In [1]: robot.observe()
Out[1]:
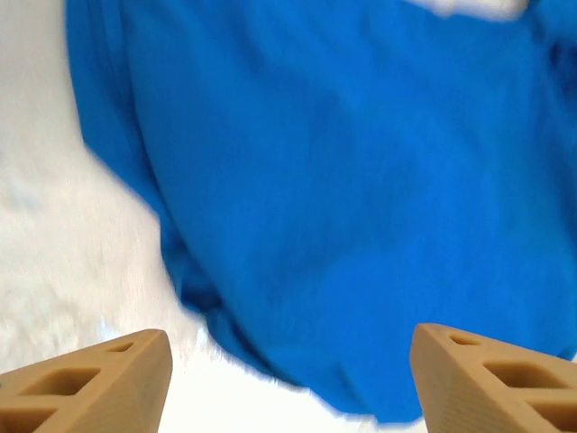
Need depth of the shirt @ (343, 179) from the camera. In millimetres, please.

268

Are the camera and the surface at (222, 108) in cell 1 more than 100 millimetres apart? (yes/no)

Yes

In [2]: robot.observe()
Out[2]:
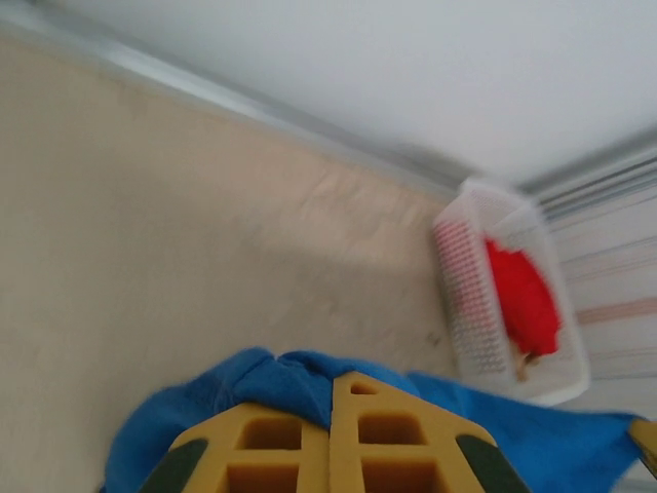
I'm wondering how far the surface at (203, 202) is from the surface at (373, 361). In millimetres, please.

294

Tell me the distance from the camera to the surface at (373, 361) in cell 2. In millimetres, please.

529

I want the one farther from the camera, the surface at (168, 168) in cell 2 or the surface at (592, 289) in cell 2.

surface at (592, 289) in cell 2

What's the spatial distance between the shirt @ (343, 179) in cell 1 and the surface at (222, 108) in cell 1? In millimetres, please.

102

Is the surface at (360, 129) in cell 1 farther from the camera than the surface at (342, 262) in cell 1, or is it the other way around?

surface at (360, 129) in cell 1

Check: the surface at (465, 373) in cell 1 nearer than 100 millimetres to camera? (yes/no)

Yes

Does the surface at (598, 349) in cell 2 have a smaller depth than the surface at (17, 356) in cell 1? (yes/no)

No

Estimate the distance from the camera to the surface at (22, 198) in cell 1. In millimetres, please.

194

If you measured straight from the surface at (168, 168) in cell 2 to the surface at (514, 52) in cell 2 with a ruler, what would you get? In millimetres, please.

500

